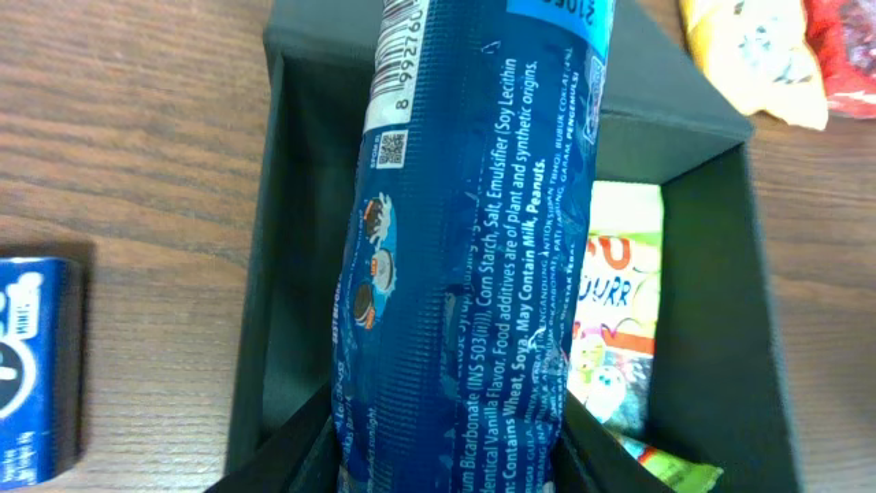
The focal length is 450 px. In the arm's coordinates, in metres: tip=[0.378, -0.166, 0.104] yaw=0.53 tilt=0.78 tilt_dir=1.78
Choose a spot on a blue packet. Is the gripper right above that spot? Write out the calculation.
Blue packet: pixel (470, 219)
Spot straight below the gripper: (436, 404)
Gap right in the image: about -0.008 m (as if seen from straight overhead; perspective puts the point's pixel right of the landing spot)
Gap up in the image: about 0.028 m
Image right, in the arm's axes = (cos(yaw), sin(yaw)) = (cos(0.53), sin(0.53)) = (0.863, 0.506)
Image up, in the arm's axes = (-sin(yaw), cos(yaw)) = (-0.506, 0.863)
Move = gap right * image right + gap up * image up = -0.008 * (0.863, 0.506) + 0.028 * (-0.506, 0.863) = (-0.021, 0.020) m
Goal = tip + move = (0.378, -0.166) + (-0.021, 0.020) = (0.357, -0.146) m
Length of the move = sqrt((-0.021)^2 + 0.020^2) = 0.029 m
Lined up (within 0.02 m)? 0.029 >= 0.02, so no
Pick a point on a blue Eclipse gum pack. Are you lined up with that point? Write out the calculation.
Blue Eclipse gum pack: pixel (41, 281)
Spot straight below the gripper: (436, 404)
Gap right in the image: about -0.120 m
Gap up in the image: about 0.036 m
Image right, in the arm's axes = (cos(yaw), sin(yaw)) = (cos(0.53), sin(0.53)) = (0.863, 0.506)
Image up, in the arm's axes = (-sin(yaw), cos(yaw)) = (-0.506, 0.863)
Move = gap right * image right + gap up * image up = -0.120 * (0.863, 0.506) + 0.036 * (-0.506, 0.863) = (-0.122, -0.030) m
Goal = tip + move = (0.378, -0.166) + (-0.122, -0.030) = (0.256, -0.196) m
Length of the move = sqrt((-0.122)^2 + (-0.030)^2) = 0.126 m
Lined up (within 0.02 m)? 0.126 >= 0.02, so no
